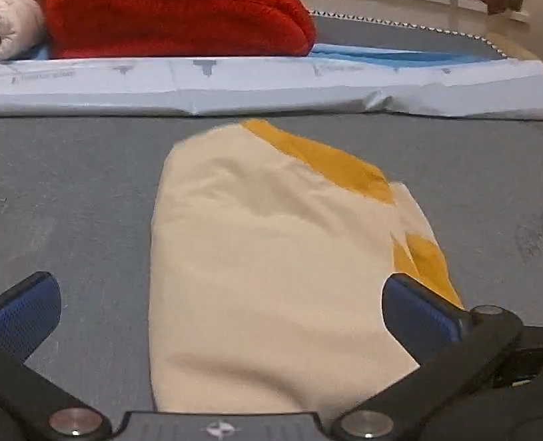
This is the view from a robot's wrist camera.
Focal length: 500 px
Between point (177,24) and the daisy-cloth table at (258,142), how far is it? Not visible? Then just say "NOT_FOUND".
NOT_FOUND
Is it the cream-and-orange garment at (272,266) or point (292,5) that's closer to the camera? Not visible? Then just say "NOT_FOUND".
The cream-and-orange garment at (272,266).
